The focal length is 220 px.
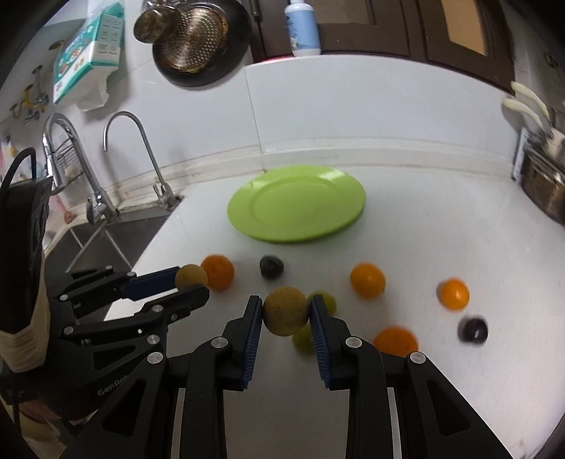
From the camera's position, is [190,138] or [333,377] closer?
[333,377]

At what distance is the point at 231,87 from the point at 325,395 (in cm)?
51.0

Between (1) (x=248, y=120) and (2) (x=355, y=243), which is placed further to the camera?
(1) (x=248, y=120)

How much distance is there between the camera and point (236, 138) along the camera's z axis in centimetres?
43.7

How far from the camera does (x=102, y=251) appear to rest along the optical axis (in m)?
0.384

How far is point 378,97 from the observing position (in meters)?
0.336

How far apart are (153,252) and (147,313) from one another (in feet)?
0.866

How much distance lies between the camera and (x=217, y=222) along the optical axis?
35.0 cm

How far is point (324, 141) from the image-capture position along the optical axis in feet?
1.383

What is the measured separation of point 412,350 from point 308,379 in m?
0.087

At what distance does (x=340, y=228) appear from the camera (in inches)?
11.41

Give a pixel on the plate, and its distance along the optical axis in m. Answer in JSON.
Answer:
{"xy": [296, 204], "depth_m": 0.342}

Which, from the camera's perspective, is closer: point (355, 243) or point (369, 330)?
point (369, 330)

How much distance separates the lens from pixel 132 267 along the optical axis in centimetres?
30.8

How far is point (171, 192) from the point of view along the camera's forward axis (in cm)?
44.4

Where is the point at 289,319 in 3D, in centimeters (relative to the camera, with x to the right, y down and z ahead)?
(0.2, 3.9, 10.8)

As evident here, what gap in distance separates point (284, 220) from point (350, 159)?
0.764ft

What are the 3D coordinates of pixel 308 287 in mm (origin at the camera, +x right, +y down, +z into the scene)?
(24, 48, 227)
